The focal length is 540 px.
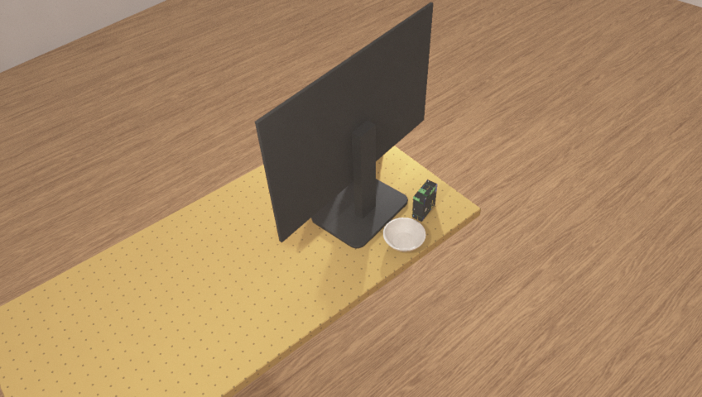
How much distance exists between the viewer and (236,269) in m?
1.29

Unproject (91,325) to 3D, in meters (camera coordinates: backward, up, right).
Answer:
(-1.203, -0.281, -0.574)

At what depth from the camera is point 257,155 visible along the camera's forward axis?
2.65 m

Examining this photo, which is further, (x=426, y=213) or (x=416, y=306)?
(x=416, y=306)

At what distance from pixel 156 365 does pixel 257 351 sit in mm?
210

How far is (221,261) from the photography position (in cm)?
131.2

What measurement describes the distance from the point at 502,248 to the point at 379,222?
1013 mm

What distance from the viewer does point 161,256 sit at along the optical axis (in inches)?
52.29

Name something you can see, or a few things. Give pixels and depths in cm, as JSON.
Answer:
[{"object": "monitor", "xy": [342, 136], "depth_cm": 117.4}, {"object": "bowl", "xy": [404, 234], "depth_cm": 134.5}, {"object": "box", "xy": [424, 200], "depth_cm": 132.1}]

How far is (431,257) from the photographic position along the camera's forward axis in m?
2.19

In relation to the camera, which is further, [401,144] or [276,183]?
[401,144]

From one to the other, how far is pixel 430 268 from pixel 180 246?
1107 mm

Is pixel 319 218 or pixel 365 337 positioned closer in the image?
pixel 319 218

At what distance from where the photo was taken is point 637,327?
194.9 cm

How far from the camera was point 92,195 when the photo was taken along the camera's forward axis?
2.50m

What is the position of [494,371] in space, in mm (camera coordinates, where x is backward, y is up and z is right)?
(-1852, -590, 489)

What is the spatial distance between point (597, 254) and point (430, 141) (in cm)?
92.7

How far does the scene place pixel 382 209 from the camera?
4.582ft
